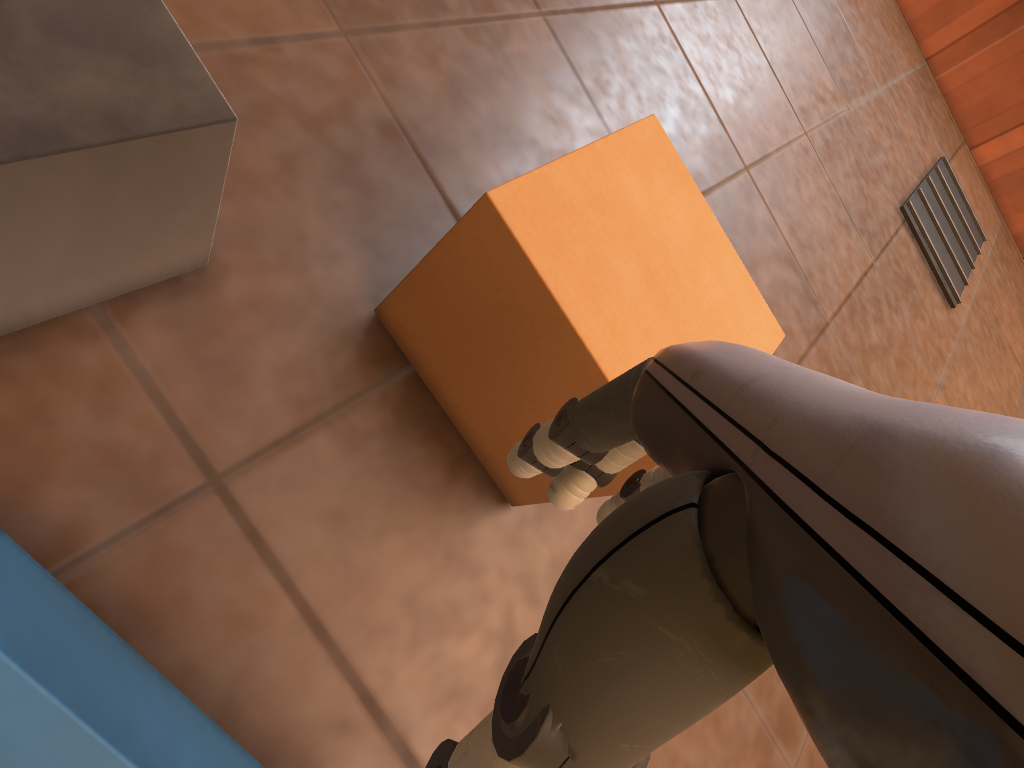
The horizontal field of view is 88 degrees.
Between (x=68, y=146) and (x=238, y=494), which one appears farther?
(x=238, y=494)

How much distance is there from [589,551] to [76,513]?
491 mm

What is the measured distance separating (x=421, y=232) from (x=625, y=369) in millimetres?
353

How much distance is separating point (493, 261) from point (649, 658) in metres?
0.386

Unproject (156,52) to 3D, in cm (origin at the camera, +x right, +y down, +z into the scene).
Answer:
(-21.4, -19.9, 32.0)

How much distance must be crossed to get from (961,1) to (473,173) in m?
2.788

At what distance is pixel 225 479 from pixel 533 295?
0.320m

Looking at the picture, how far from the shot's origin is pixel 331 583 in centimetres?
50.5

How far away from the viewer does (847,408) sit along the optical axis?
0.067 metres

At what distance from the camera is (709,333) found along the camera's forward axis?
512 mm

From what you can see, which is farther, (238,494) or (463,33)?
(463,33)

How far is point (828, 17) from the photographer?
1.773 m

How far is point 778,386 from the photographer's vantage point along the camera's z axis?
8.1cm

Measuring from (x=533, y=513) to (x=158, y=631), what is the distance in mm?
383

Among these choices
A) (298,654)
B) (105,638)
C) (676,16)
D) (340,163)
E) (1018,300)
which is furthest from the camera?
(1018,300)

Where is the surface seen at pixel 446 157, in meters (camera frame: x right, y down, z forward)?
(-0.088, -0.303, 0.713)

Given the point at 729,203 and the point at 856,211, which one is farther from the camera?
the point at 856,211

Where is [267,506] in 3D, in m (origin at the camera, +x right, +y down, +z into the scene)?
(-0.225, 0.113, 0.491)

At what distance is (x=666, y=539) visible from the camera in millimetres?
73

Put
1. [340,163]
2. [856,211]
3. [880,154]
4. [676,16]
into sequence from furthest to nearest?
[880,154] > [856,211] > [676,16] > [340,163]

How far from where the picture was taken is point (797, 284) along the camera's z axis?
1.178m

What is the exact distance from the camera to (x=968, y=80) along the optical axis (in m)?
2.333

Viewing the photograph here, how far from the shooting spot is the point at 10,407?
0.410 metres
